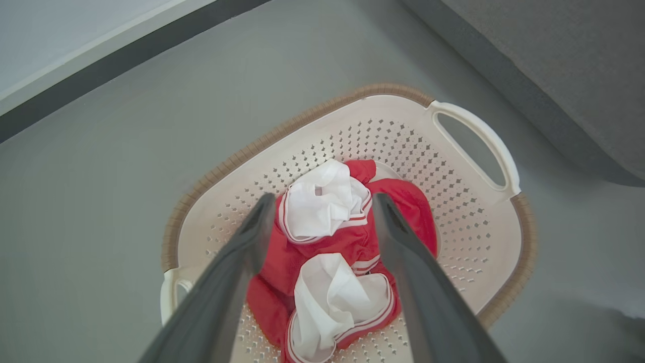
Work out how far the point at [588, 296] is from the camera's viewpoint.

32.7 centimetres or so.

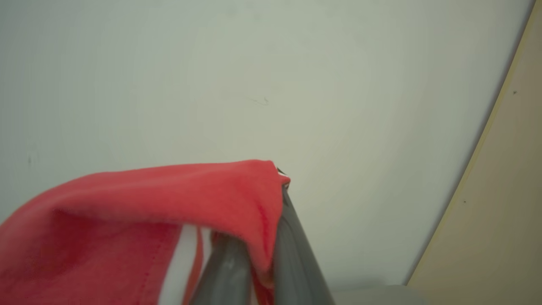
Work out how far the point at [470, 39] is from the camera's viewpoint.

50.5 centimetres or so.

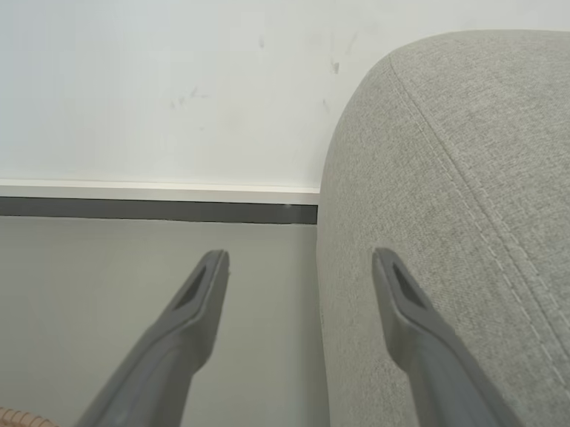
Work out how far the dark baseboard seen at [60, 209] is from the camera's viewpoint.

59.9 centimetres or so.

